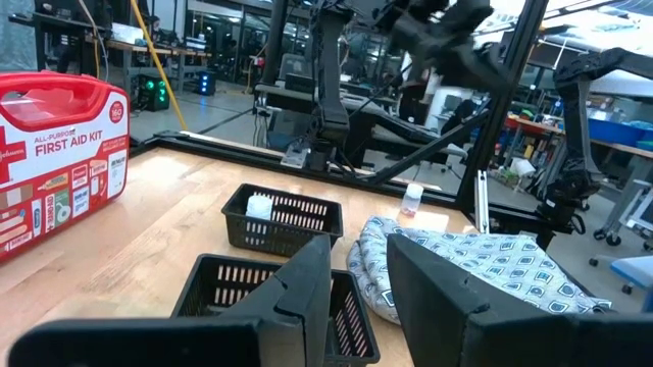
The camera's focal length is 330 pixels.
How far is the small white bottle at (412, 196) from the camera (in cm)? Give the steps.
Physical span ≈ 6.6 cm
Opposite edges: (407, 214), (416, 185)
Span in pixels = √((416 − 407)² + (214 − 185)²) = 30 px
Depth = focal length × physical span ÷ span in pixels = 330 × 6.6 ÷ 30 = 72.6 cm
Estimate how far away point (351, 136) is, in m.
1.180
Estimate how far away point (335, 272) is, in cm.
34.1
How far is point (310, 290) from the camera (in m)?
0.068
